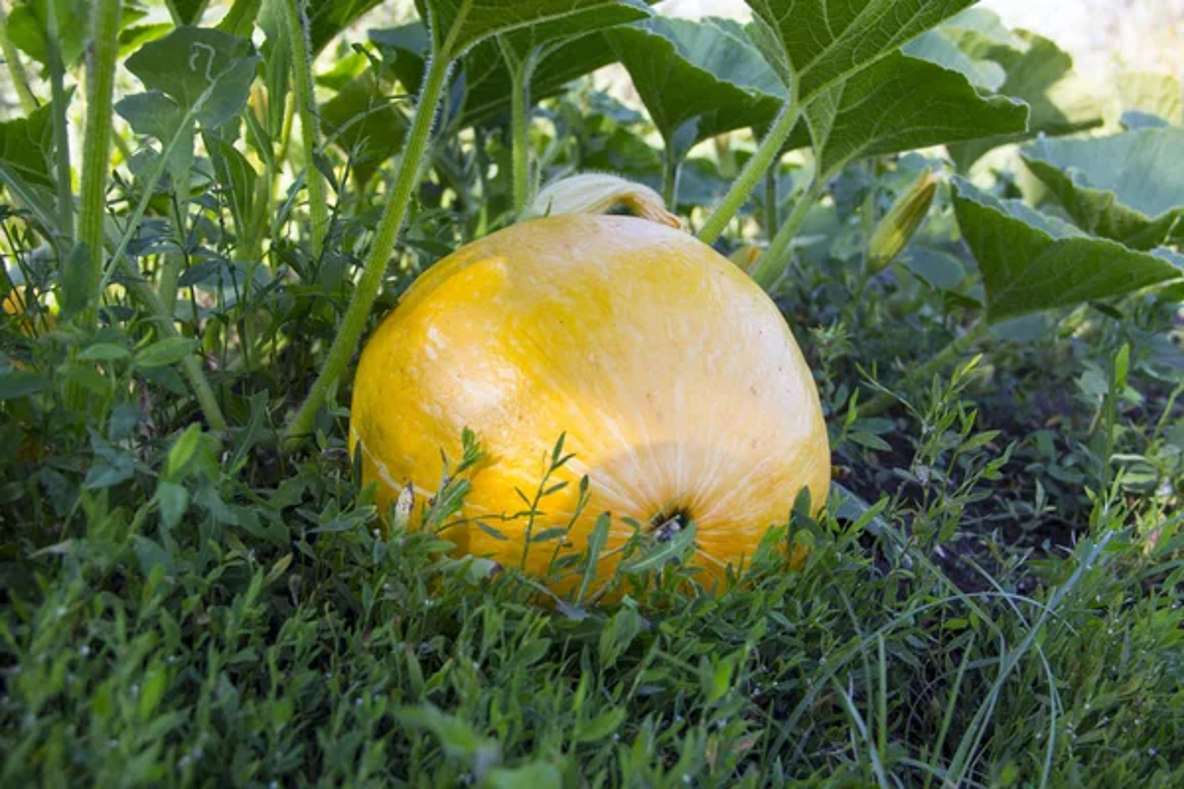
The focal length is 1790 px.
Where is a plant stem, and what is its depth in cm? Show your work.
Position in the image: (379, 247)
Edges: (304, 436), (446, 58)
Size in pixels = √((446 − 304)² + (436 − 58)²) = 404 px
Real size ≈ 25.3 cm
Depth = focal length × real size ÷ size in pixels = 1790 × 25.3 ÷ 404 = 112.1 cm
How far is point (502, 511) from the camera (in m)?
1.062
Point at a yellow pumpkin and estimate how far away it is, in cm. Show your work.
Position in the image: (594, 381)
Edges: (362, 361), (823, 425)
Size in pixels = √((823 − 362)² + (425 − 361)²) = 465 px
Real size ≈ 28.4 cm
Depth = focal length × real size ÷ size in pixels = 1790 × 28.4 ÷ 465 = 109.3 cm
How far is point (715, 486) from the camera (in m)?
1.080
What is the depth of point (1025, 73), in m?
1.769
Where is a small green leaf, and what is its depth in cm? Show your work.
Position in the image: (1046, 257)
Edges: (963, 235), (1177, 279)
Size in pixels = √((1177 − 963)² + (279 − 235)²) = 218 px
Real size ≈ 16.3 cm
Depth = focal length × real size ÷ size in pixels = 1790 × 16.3 ÷ 218 = 133.8 cm
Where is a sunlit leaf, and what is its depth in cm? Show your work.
Position in the image: (904, 113)
Edges: (808, 123), (1023, 105)
Size in pixels = √((1023 − 808)² + (123 − 105)²) = 216 px
Real size ≈ 15.6 cm
Depth = focal length × real size ÷ size in pixels = 1790 × 15.6 ÷ 216 = 129.3 cm
